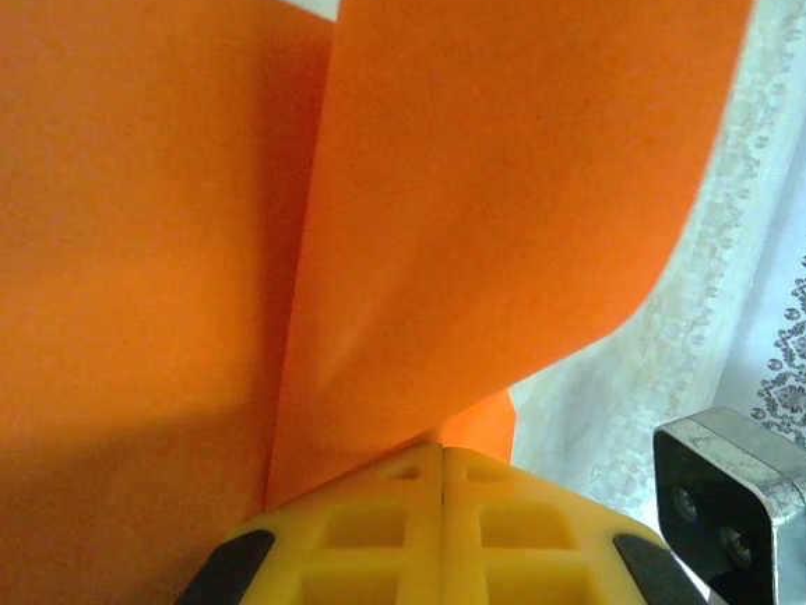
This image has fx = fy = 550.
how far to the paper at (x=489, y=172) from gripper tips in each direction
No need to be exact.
Right by 5 mm, up by 54 mm, back by 5 mm
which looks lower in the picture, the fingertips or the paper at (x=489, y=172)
The fingertips
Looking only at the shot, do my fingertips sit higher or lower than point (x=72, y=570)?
Higher
